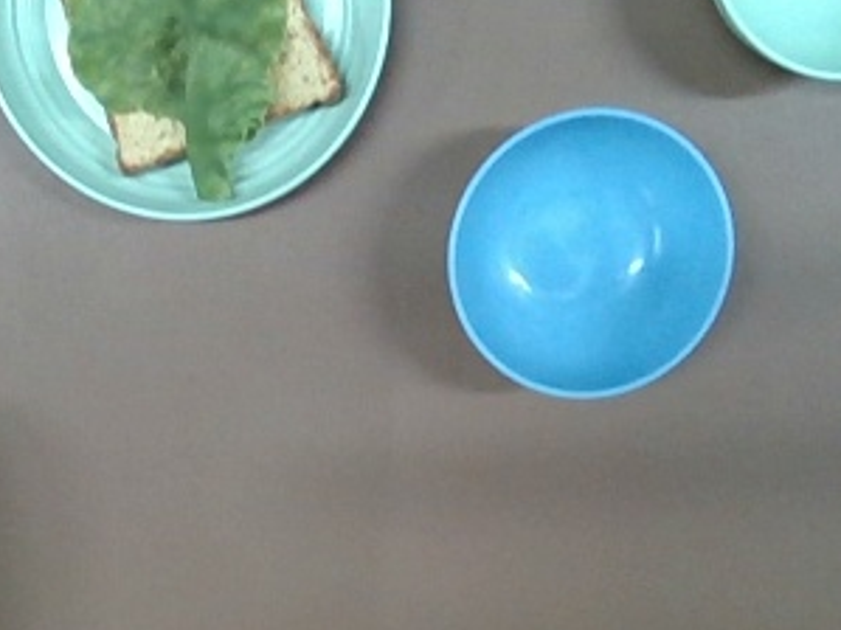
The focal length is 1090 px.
Not the length, the width: how wide is the blue bowl at (589, 237)?
[A] 7 centimetres [B] 13 centimetres
B

What's the z-distance of the blue bowl at (589, 237) from the camera?
[A] 55 centimetres [B] 115 centimetres [C] 242 centimetres
A

